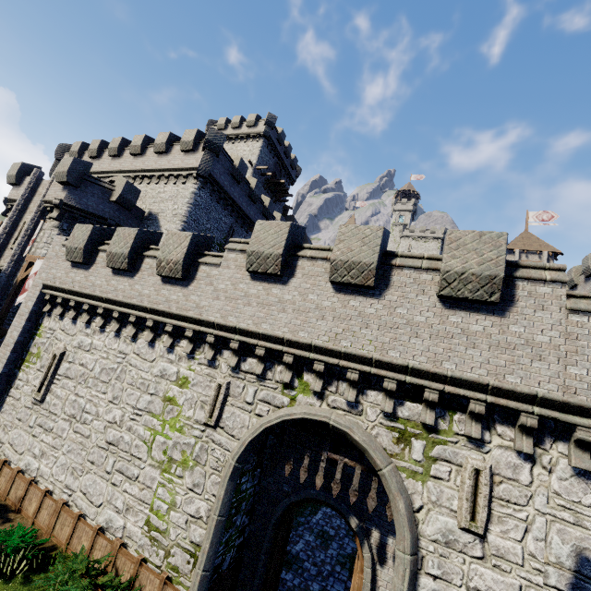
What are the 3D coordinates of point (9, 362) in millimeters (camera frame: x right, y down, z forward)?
(-13261, 3106, 13711)

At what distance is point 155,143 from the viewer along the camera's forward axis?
2500 centimetres

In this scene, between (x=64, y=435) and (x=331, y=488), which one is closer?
(x=331, y=488)

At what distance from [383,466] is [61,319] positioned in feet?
49.6

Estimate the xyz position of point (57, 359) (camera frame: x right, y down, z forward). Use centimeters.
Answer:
(-1043, 281, 1296)

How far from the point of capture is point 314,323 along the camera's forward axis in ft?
29.2

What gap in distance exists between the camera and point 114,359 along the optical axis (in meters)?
12.0

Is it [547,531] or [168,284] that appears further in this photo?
[168,284]

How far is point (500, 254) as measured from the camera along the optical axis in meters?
7.23

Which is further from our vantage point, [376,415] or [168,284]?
[168,284]

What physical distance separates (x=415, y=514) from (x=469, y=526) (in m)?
1.13

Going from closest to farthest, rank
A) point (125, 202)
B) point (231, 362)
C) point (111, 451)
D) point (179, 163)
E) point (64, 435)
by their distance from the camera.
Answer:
point (231, 362)
point (111, 451)
point (64, 435)
point (125, 202)
point (179, 163)

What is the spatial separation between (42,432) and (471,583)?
15224mm

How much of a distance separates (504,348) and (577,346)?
1399 mm

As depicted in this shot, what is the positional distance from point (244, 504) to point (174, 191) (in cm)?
2192

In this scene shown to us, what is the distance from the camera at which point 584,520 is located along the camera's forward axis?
6.09 m

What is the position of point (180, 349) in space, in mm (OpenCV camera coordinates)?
(-4274, 2008, 10984)

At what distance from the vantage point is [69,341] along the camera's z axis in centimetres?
1325

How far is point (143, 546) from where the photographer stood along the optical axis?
9094 mm

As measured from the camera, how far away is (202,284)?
1095cm

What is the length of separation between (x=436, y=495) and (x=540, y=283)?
5680 mm

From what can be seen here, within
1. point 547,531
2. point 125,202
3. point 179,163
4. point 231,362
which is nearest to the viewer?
point 547,531

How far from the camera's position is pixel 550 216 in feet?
155
